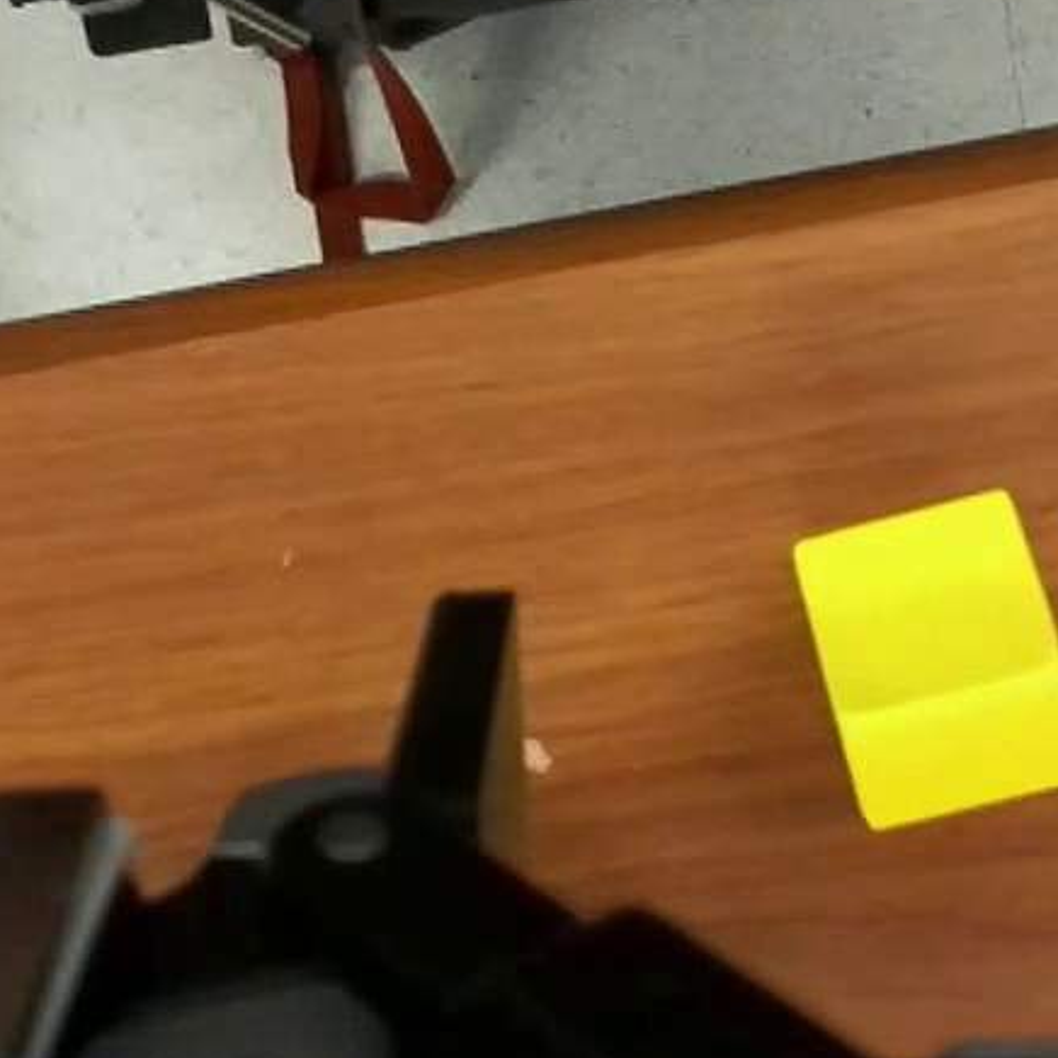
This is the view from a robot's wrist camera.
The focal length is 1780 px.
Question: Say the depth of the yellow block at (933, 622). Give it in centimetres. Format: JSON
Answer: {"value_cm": 21.7}

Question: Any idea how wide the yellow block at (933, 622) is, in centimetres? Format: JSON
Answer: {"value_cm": 2.8}

